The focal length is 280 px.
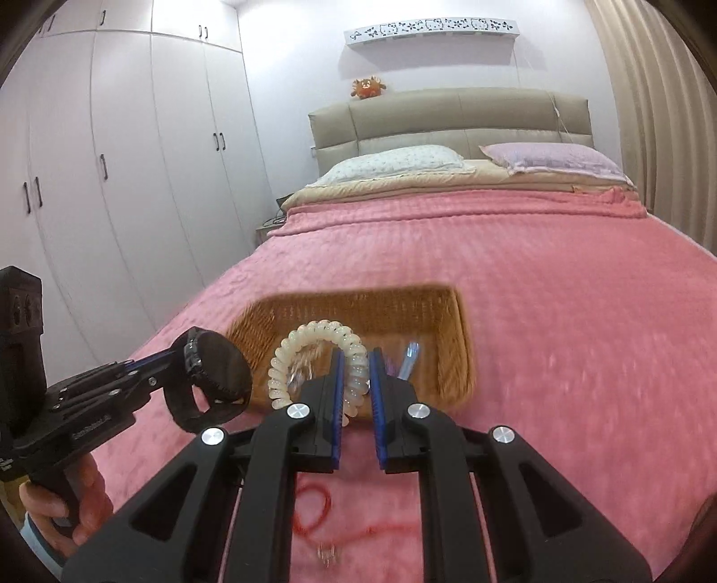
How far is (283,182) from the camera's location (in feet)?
6.526

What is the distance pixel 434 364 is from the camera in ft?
0.970

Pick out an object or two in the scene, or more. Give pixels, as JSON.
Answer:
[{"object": "cream coil bracelet", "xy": [309, 345]}, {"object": "red cord", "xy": [314, 511]}, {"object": "small clear clip", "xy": [327, 554]}]

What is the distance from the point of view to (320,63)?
4.775 feet

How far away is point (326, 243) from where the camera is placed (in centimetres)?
80.4

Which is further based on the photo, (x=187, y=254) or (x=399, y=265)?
(x=187, y=254)

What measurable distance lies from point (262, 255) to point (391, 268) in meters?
0.463

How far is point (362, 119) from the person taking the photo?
1.461m

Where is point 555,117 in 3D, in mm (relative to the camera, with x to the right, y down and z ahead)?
(1230, -1082, 1118)

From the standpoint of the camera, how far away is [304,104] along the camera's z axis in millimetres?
1642

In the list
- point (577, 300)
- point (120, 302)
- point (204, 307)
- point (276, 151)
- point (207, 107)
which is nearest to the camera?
point (577, 300)

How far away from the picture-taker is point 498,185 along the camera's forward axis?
95.4 cm

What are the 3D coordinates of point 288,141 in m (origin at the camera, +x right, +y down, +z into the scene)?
(-0.521, -1.126, 1.810)

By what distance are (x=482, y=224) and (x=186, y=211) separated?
141.8cm

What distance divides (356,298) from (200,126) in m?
1.649

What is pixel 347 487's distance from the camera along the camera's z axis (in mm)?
191

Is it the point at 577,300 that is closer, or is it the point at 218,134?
the point at 577,300

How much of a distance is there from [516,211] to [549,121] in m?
1.078
